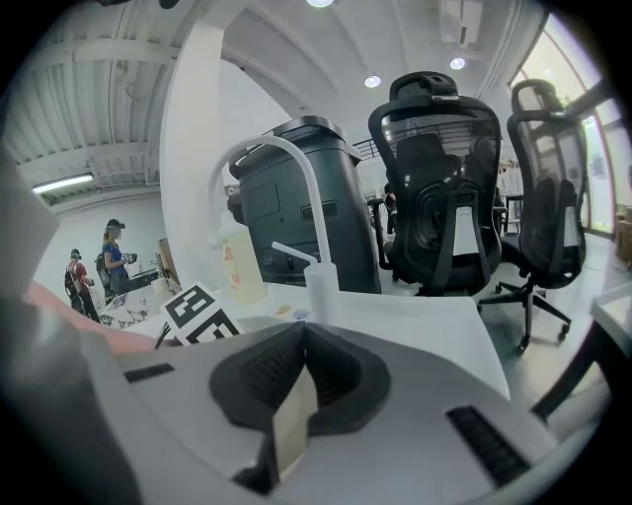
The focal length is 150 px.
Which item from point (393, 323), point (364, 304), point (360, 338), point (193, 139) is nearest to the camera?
point (360, 338)

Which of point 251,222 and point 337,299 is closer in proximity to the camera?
point 337,299

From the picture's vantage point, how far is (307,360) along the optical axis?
97mm

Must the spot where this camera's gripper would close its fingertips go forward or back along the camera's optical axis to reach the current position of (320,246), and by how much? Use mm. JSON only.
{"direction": "forward", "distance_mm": 126}

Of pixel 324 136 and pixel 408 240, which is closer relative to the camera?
pixel 324 136

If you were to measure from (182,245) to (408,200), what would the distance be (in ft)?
2.67

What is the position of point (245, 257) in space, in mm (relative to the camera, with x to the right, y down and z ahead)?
(-169, 17, 377)

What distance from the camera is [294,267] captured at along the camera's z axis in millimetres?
566

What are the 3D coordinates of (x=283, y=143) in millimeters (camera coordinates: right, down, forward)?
(-40, -168, 201)

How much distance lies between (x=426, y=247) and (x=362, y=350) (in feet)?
1.99

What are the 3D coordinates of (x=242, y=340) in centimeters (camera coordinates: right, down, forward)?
(-3.7, 5.0, 7.2)

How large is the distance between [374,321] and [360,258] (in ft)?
0.97

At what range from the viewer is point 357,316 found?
0.848 feet

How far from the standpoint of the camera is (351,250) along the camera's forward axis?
501 mm

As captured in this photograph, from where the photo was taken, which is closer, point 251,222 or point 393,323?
point 393,323

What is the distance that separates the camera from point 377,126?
0.38m

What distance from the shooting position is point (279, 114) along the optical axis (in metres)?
1.94

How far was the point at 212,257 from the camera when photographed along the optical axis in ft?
1.69

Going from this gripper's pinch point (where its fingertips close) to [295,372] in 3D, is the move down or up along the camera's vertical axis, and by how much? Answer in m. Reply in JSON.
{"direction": "down", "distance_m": 0.032}

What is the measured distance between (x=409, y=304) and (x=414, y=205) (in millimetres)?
407

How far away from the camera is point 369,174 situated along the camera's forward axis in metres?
3.98

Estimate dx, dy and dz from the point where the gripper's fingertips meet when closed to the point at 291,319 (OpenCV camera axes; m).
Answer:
(-0.031, 0.092, 0.197)

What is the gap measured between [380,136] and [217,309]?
60.7 cm

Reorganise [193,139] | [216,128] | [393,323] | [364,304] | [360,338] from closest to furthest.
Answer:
1. [360,338]
2. [393,323]
3. [364,304]
4. [193,139]
5. [216,128]

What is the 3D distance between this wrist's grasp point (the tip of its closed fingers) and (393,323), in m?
0.20

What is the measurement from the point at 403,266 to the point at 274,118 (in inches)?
105.22

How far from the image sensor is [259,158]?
520mm
